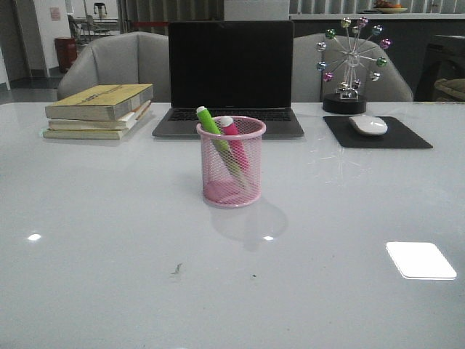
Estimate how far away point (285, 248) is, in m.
0.39
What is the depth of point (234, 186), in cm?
44.9
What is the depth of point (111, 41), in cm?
124.1
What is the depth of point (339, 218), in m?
0.44
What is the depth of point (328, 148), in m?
0.66
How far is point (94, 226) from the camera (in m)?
0.43
